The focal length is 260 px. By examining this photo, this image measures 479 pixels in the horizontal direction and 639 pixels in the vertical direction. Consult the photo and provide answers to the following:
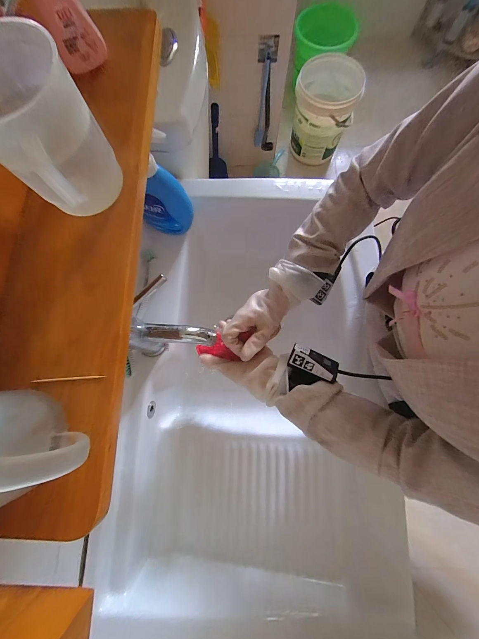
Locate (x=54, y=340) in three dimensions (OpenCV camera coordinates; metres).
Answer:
(-0.163, 0.019, 0.227)

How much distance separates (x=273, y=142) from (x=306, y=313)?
127.8 cm

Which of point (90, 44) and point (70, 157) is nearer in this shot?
point (70, 157)

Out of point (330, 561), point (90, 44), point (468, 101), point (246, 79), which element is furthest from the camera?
point (246, 79)

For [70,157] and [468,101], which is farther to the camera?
[468,101]

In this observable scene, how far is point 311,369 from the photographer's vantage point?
0.368 m

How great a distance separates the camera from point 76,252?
9.72 inches

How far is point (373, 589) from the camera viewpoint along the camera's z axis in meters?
0.413

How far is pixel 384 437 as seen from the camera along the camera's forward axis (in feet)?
1.014

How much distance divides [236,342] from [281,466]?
306 millimetres

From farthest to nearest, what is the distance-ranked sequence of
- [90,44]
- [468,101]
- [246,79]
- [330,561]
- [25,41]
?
[246,79]
[330,561]
[90,44]
[468,101]
[25,41]

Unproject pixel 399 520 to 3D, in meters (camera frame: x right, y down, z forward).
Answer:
(0.285, 0.359, 0.460)

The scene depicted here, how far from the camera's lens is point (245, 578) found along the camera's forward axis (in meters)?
0.444

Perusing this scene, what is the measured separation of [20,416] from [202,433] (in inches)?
16.06

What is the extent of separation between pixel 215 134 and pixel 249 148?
0.333m

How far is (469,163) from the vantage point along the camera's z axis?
19.6 cm

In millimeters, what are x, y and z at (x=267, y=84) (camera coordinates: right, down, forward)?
(122, -1022, 1125)

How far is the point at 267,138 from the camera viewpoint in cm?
137.9

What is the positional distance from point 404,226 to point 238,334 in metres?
0.248

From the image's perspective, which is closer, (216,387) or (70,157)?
(70,157)

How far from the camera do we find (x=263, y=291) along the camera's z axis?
44.0cm

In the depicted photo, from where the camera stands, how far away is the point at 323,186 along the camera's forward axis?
557 millimetres

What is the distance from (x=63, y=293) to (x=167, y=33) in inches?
24.80
